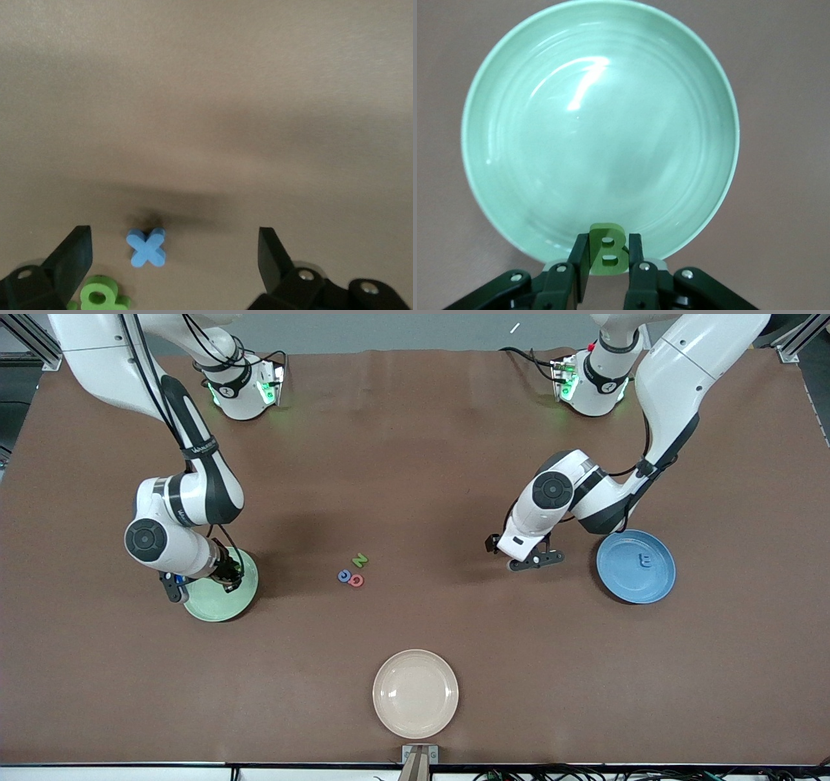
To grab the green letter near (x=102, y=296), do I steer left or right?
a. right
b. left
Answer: b
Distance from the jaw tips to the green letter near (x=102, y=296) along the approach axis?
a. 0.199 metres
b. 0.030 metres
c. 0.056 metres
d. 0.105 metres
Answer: b
